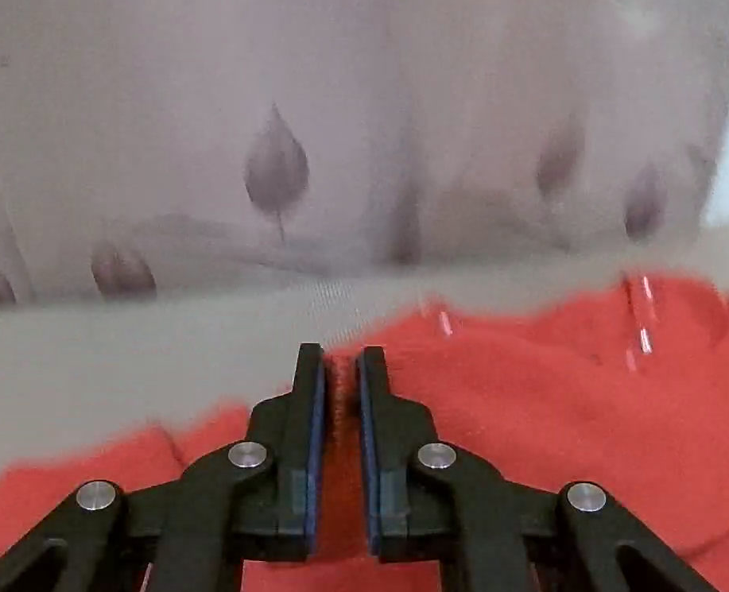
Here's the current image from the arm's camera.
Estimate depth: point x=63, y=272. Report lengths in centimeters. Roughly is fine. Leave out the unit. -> 38
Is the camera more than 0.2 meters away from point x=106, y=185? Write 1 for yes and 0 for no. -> 1
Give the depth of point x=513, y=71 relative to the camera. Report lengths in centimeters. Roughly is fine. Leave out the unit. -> 31
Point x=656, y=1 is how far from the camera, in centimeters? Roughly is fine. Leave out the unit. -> 31
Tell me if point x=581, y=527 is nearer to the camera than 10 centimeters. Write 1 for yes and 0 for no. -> 1
